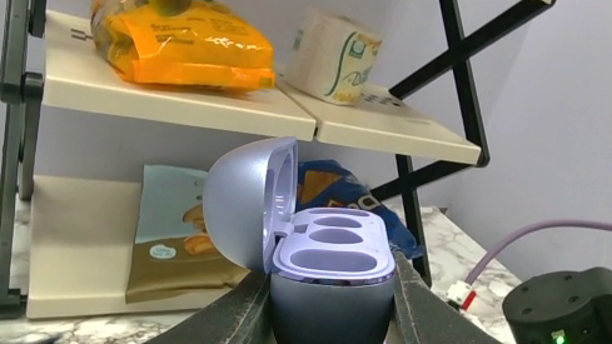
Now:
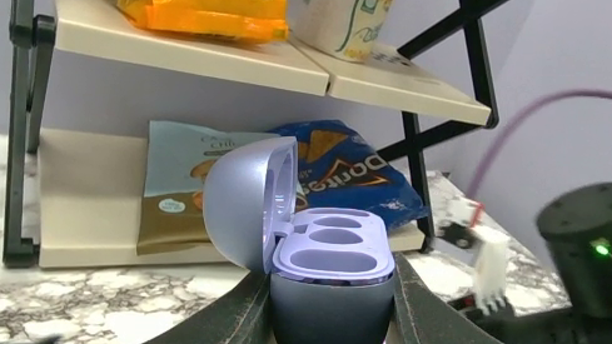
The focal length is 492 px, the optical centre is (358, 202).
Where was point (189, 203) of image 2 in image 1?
[180, 248]
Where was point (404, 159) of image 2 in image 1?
[398, 198]
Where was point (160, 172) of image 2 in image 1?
[153, 217]
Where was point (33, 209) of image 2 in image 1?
[23, 258]
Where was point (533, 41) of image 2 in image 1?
[524, 78]
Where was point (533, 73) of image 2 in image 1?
[526, 109]
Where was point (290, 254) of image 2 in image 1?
moved
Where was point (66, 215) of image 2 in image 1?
[56, 264]
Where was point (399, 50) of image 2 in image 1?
[391, 91]
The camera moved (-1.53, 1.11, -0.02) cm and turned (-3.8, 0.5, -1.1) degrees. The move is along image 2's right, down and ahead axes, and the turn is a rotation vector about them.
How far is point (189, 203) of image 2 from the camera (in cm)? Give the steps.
In image 1: (180, 248)
Lens distortion: small
Corrected for the turn = (180, 248) rotated by (3.8, -0.5, 1.1) degrees = (175, 212)
Shift in x = 175 - 189 = -14 px
Pixels from centre = 175 - 358 = -183 px
Depth = (focal length × move right - pixels from centre × move ahead) / shift = (492 × (-1.53) - (-183) × (-0.02)) / (-14) = (-752.76 - 3.66) / (-14) = -756.42 / (-14) = 54.0 cm
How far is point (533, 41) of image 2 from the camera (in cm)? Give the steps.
In image 1: (524, 78)
Lens distortion: small
Corrected for the turn = (524, 78) rotated by (3.8, -0.5, 1.1) degrees = (525, 46)
Shift in x = 525 - 533 = -8 px, too small to triangulate
Depth ≈ 92.8 cm
